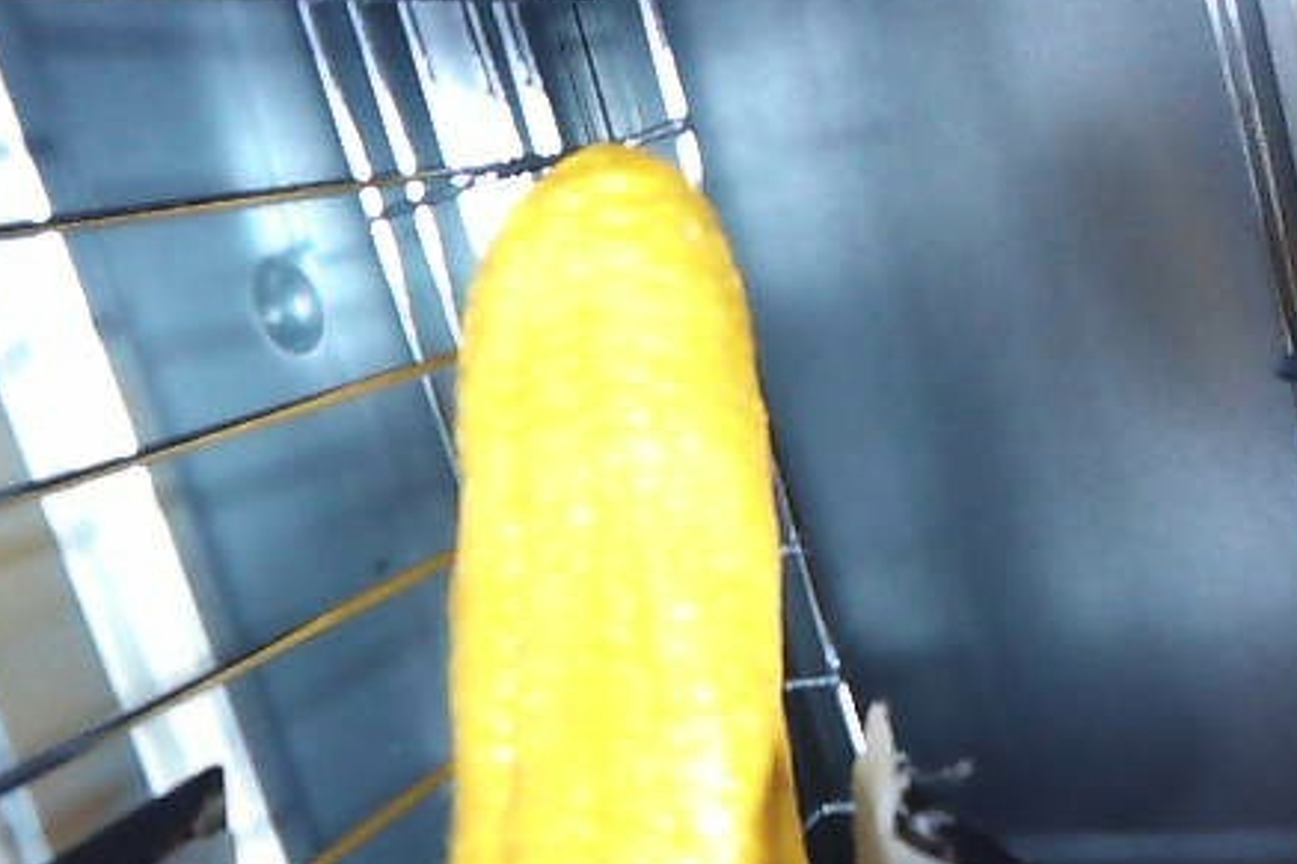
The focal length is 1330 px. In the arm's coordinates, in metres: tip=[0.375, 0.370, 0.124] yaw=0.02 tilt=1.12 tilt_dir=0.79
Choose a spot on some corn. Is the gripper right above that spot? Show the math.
Corn: at (624, 728)
Spot straight below the gripper: (533, 804)
Error right in the image ≈ 0.006 m
Error up in the image ≈ 0.008 m
Image right, in the arm's axes = (cos(yaw), sin(yaw)) = (cos(0.02), sin(0.02)) = (1.000, 0.020)
Image up, in the arm's axes = (-sin(yaw), cos(yaw)) = (-0.020, 1.000)
Move = error right * image right + error up * image up = 0.006 * (1.000, 0.020) + 0.008 * (-0.020, 1.000) = (0.006, 0.008) m
Target = tip + move = (0.375, 0.370) + (0.006, 0.008) = (0.381, 0.378) m
Length of the move = sqrt(0.006^2 + 0.008^2) = 0.010 m
Lined up (within 0.02 m)? 0.010 < 0.02, so yes
